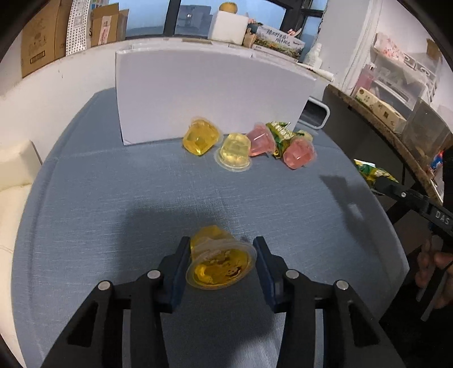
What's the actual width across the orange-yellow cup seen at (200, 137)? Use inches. About 1.4 inches
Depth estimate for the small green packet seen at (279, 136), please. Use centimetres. About 22.8 centimetres
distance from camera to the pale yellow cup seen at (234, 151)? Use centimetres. About 19.0 centimetres
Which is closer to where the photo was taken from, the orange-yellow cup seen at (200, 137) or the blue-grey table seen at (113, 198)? The blue-grey table
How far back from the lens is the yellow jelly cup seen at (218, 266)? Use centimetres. About 10.3 centimetres
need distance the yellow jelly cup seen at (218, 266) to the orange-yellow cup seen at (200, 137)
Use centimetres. About 13.5 centimetres
